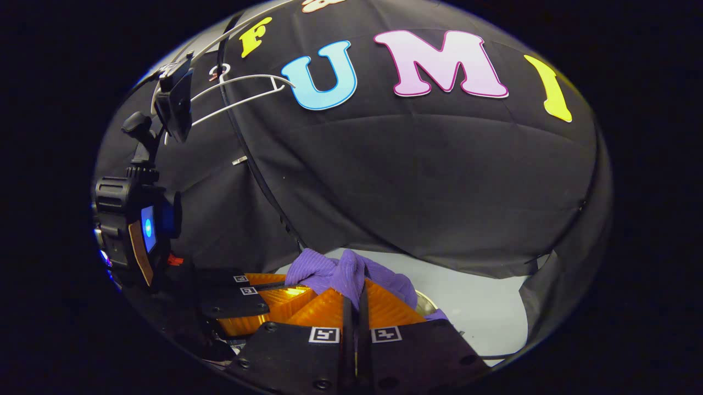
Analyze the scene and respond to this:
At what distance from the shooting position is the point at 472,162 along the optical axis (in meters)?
0.401

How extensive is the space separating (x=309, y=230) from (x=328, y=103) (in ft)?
2.520

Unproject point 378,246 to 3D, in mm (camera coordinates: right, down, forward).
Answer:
(133, 260, 871)

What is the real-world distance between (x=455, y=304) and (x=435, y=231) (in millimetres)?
379

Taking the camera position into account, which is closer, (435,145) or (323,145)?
(435,145)

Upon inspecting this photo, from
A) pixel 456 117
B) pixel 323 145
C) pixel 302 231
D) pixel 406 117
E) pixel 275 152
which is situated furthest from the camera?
pixel 302 231

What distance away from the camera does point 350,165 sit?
0.613 meters

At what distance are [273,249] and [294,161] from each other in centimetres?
68.6

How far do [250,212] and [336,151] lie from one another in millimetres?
653

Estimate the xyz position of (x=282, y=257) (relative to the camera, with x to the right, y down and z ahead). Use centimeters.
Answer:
(-49.7, 44.5, 109.9)

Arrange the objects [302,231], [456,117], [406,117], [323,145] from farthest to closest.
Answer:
[302,231] > [323,145] > [406,117] > [456,117]

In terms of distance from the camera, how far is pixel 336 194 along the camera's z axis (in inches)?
28.98

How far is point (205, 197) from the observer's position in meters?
0.667

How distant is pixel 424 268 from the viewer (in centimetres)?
72.7

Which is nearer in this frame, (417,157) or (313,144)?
(417,157)

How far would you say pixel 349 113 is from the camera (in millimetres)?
485

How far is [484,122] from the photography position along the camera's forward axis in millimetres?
315

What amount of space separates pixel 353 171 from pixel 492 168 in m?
0.469

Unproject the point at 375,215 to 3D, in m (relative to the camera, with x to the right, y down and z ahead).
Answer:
(0.092, 0.067, 0.714)

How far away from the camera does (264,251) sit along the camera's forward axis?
1.006m

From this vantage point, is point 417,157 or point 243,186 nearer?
point 417,157

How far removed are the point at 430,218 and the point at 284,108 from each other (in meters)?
0.742

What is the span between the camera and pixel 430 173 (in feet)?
1.604
